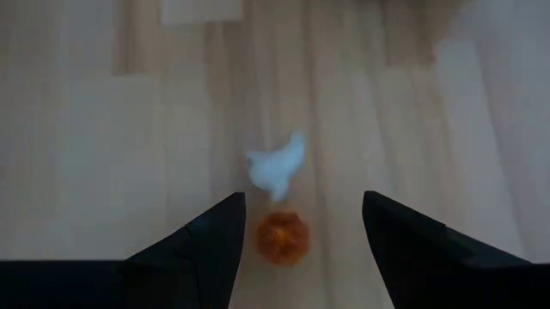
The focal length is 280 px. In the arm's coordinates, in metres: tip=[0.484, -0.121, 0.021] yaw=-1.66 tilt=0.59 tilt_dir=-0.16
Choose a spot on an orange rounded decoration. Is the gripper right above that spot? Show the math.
Orange rounded decoration: at (284, 232)
Going straight down, the gripper lands at: (296, 205)
Error right in the image: about -0.007 m
Error up in the image: about -0.012 m
Image right, in the arm's axes = (cos(yaw), sin(yaw)) = (cos(-1.66), sin(-1.66)) = (-0.089, -0.996)
Image up, in the arm's axes = (-sin(yaw), cos(yaw)) = (0.996, -0.089)
Move = error right * image right + error up * image up = -0.007 * (-0.089, -0.996) + (-0.012) * (0.996, -0.089) = (-0.011, 0.008) m
New position = tip + move = (0.484, -0.121) + (-0.011, 0.008) = (0.473, -0.113) m
Length of the move = sqrt((-0.011)^2 + 0.008^2) = 0.014 m
Lined up (within 0.02 m)? 0.014 < 0.02, so yes
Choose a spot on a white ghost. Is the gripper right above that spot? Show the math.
White ghost: at (276, 166)
Going straight down, the gripper lands at: (296, 205)
Error right in the image: about -0.009 m
Error up in the image: about 0.016 m
Image right, in the arm's axes = (cos(yaw), sin(yaw)) = (cos(-1.66), sin(-1.66)) = (-0.089, -0.996)
Image up, in the arm's axes = (-sin(yaw), cos(yaw)) = (0.996, -0.089)
Move = error right * image right + error up * image up = -0.009 * (-0.089, -0.996) + 0.016 * (0.996, -0.089) = (0.017, 0.008) m
New position = tip + move = (0.484, -0.121) + (0.017, 0.008) = (0.501, -0.113) m
Length of the move = sqrt(0.017^2 + 0.008^2) = 0.019 m
Lined up (within 0.02 m)? 0.019 < 0.02, so yes
